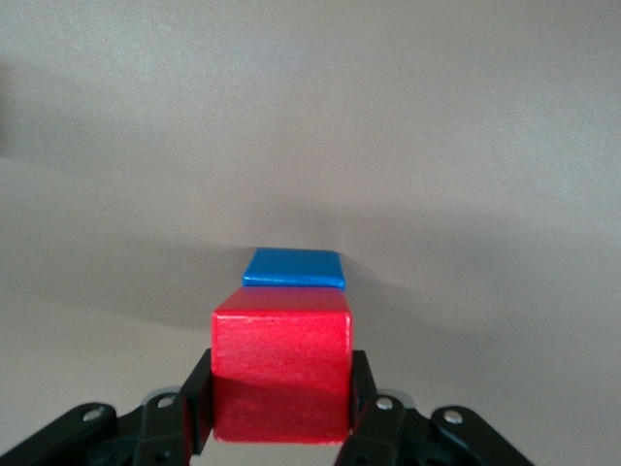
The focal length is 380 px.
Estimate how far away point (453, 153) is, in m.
0.21
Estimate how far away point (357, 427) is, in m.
0.10
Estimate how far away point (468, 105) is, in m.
0.21
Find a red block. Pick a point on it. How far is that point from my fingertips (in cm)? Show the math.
Where the fingertips would meet: pixel (288, 371), depth ~ 16.4 cm
Red block: pixel (281, 340), depth ~ 13.9 cm
Ahead = object depth - fingertip depth = 13.9 - 16.4 = -2.5 cm
Right of the fingertips ~ -0.1 cm
Down from the fingertips ~ -2.1 cm
Straight-line distance = sqrt(ahead**2 + right**2 + down**2) = sqrt((-2.5)**2 + (-0.1)**2 + (-2.1)**2) = 3.3 cm
